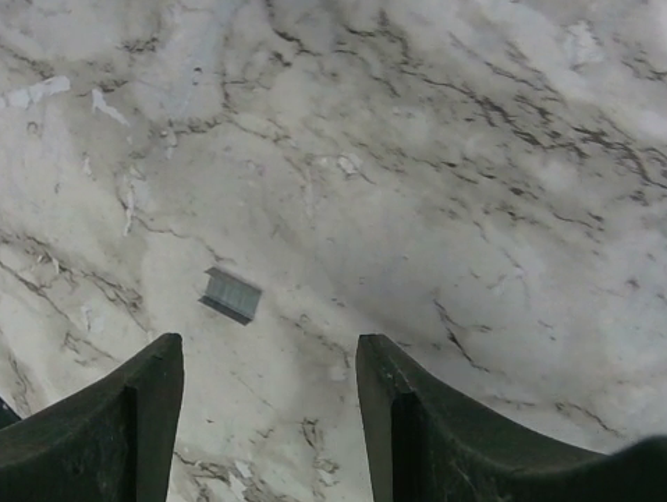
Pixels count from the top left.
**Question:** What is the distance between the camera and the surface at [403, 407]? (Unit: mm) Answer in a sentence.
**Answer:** The estimated depth of the surface at [403, 407] from the camera is 94 millimetres.

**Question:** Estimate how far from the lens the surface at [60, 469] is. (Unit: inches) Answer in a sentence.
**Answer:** The camera sees the surface at [60, 469] at a depth of 2.5 inches.

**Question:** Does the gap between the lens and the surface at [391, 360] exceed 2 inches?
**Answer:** Yes.

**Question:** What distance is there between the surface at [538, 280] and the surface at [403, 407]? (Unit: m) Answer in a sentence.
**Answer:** The Euclidean distance from the surface at [538, 280] to the surface at [403, 407] measures 0.085 metres.

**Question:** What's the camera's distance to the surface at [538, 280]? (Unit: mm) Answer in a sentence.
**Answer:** The z-distance from the camera to the surface at [538, 280] is 162 millimetres.

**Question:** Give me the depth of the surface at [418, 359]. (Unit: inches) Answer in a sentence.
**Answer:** The surface at [418, 359] has a depth from the camera of 7.1 inches.

